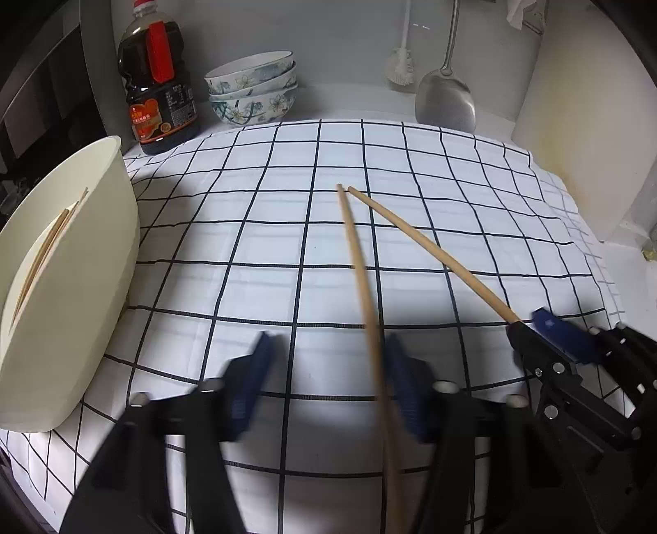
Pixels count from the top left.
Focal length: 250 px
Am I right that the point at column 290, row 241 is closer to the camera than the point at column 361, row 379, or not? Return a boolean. False
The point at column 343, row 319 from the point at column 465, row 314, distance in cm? About 7.5 centimeters.
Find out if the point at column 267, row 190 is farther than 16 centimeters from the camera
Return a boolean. True
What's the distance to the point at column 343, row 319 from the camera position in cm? That's 13.5 centimeters.
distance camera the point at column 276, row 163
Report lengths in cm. The point at column 276, row 163 sits about 22.6 centimeters away.
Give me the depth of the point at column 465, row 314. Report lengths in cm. Looks like 13.6 centimeters.
